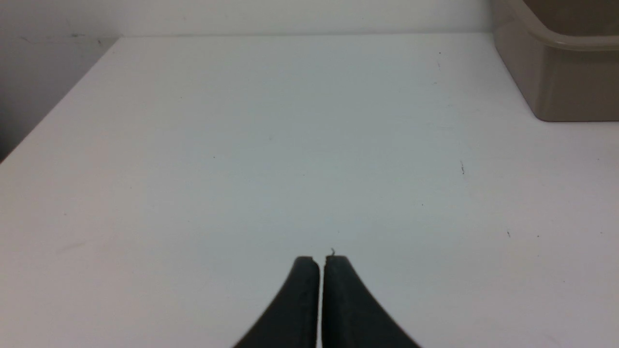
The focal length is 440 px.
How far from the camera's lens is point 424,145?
37.5cm

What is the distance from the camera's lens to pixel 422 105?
423mm

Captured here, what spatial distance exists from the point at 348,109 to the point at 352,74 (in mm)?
73

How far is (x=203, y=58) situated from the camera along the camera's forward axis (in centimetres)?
51.8

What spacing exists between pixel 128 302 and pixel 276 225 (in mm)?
106

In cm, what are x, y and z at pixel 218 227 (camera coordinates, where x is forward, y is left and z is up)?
(31.1, 6.7, -3.5)

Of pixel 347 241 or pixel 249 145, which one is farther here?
pixel 249 145

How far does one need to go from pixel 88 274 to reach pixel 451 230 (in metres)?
0.243

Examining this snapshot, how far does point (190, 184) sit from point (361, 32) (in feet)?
1.085

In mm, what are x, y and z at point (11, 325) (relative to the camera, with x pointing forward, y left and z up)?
(256, 176, -86)

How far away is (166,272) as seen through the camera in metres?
0.283

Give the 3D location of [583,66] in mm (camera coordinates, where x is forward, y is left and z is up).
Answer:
(334, -207, 86)

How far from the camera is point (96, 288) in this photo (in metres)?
0.274

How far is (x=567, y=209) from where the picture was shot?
31.5 centimetres

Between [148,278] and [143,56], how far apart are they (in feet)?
1.123

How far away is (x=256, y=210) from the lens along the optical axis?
1.062ft

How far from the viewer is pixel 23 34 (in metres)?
0.585

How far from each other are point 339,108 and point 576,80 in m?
0.198

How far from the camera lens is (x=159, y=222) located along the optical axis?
0.317 m

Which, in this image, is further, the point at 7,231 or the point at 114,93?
the point at 114,93

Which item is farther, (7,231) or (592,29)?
(592,29)

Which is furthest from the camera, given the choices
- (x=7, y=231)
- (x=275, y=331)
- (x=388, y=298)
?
(x=7, y=231)

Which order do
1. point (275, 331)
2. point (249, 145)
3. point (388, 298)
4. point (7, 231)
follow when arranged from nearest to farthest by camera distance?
point (275, 331) < point (388, 298) < point (7, 231) < point (249, 145)
